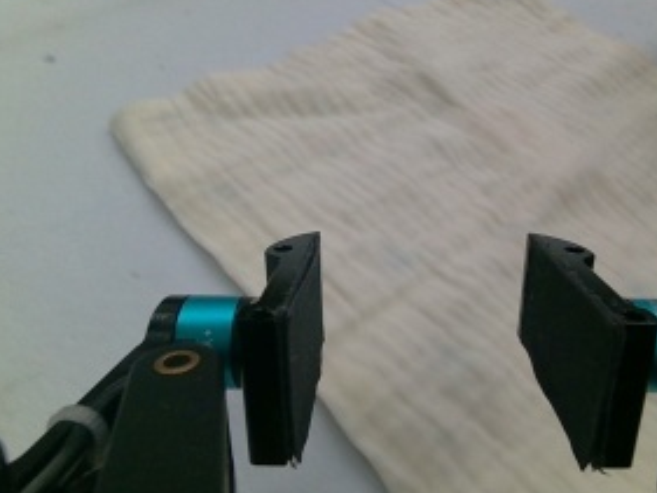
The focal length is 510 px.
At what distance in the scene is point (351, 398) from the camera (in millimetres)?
163

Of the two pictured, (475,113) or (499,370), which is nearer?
(499,370)

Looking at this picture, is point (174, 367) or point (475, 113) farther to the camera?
point (475, 113)

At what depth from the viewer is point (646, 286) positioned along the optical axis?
19.2cm

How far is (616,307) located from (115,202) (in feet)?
0.641

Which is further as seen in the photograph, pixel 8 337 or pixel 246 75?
pixel 246 75

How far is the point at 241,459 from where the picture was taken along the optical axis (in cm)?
15.1

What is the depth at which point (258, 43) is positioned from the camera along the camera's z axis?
0.297 meters

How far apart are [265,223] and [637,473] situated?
0.157m

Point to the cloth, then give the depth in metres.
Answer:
(487, 190), 0.225 metres

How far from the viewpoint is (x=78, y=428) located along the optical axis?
0.066 metres

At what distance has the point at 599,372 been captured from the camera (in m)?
0.072

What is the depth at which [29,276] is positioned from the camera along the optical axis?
19.2 cm

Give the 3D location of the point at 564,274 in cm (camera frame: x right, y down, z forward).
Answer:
(4.1, 0.5, 8.5)

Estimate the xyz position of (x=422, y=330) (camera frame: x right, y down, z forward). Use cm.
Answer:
(3.4, 3.0, 17.8)

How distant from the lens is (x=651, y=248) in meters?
0.205

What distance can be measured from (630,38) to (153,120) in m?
0.303

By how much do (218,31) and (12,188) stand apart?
14.8cm
